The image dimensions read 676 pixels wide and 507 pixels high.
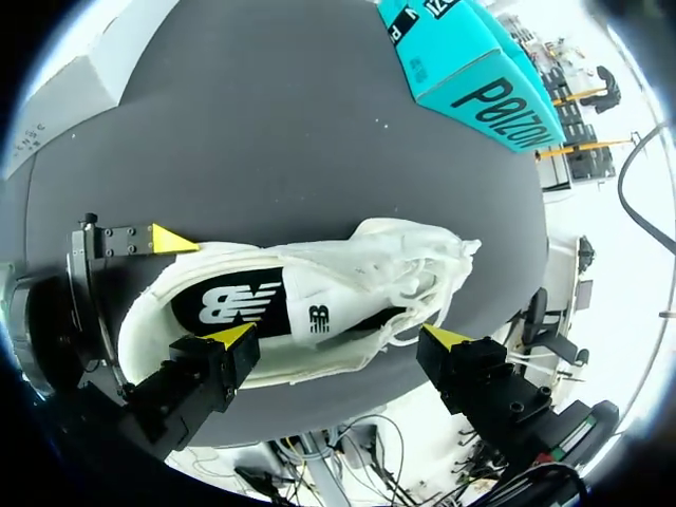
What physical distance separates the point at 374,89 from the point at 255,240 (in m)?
0.23

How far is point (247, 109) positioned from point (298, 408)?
1.029ft

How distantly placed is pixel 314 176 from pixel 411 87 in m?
0.21

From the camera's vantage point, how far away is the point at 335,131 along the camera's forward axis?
0.689 feet

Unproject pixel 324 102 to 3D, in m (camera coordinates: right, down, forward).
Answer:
(-0.016, -0.158, 0.205)

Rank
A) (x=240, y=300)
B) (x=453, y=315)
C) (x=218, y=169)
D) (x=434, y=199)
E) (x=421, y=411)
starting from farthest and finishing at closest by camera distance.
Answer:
1. (x=421, y=411)
2. (x=453, y=315)
3. (x=434, y=199)
4. (x=218, y=169)
5. (x=240, y=300)

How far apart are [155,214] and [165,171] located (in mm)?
40

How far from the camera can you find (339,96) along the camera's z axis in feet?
0.69

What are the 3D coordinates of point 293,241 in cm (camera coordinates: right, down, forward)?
(-4.2, -0.7, 19.6)

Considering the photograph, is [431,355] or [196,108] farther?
[196,108]

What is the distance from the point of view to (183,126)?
0.15 metres

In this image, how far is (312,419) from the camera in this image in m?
0.20

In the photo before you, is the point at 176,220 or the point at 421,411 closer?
the point at 176,220

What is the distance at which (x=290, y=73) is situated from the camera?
18.8cm

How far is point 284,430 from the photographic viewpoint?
0.19 metres

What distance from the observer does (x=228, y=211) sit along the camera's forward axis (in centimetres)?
17.3

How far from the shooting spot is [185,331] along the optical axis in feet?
0.40
